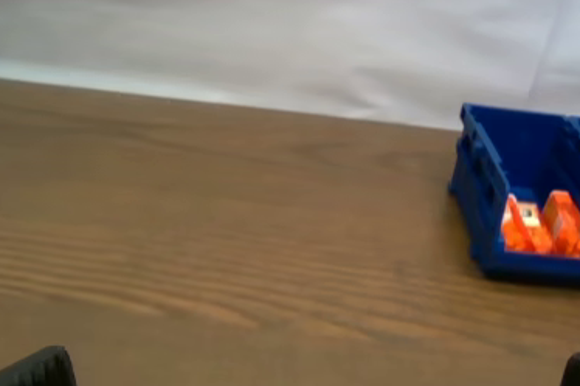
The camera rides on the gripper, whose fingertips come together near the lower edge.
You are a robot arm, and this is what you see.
For alignment with the tray at pixel (551, 261), the direction of travel is right.
The gripper's remaining advance to be level with the tray at pixel (551, 261) is 23.6 centimetres.
